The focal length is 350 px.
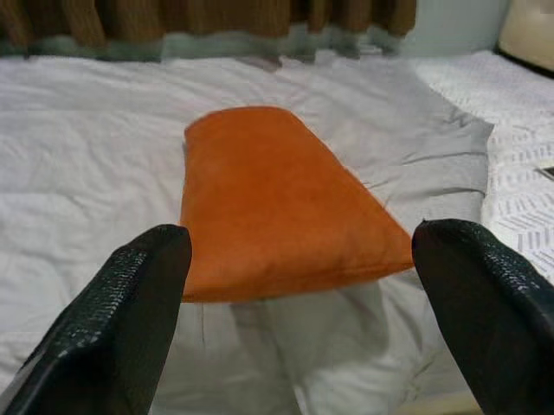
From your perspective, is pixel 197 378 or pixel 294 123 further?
pixel 294 123

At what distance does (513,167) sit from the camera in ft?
2.245

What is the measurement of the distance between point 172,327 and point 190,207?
304mm

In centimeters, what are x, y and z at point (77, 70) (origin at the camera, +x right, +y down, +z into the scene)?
(-56.4, -38.4, 95.1)

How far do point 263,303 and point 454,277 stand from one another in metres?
0.350

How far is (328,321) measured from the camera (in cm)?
38.9

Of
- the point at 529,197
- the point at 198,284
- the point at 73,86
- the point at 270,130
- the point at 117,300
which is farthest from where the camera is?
the point at 73,86

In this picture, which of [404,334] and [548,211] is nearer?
[404,334]

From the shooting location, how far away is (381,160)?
2.194 feet

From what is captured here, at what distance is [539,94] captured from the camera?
952mm

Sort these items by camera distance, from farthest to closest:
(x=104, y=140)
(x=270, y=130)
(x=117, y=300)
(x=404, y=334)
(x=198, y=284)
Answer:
(x=104, y=140) > (x=270, y=130) > (x=404, y=334) > (x=198, y=284) > (x=117, y=300)

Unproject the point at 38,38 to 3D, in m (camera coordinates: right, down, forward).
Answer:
(-0.689, -0.485, 0.973)

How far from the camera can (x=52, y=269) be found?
1.459 ft

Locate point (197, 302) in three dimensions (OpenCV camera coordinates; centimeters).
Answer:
(-7.1, 8.1, 29.7)

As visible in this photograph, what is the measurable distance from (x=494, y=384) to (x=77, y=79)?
1105mm

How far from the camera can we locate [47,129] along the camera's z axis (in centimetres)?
72.6

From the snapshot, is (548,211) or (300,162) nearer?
(300,162)

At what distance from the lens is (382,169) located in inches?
23.85

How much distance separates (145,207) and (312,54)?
843 millimetres

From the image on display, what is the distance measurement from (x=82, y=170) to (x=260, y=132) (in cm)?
34.6

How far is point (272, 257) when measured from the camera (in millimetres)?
307

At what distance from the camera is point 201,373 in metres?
0.392

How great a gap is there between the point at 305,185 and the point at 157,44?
0.895 m
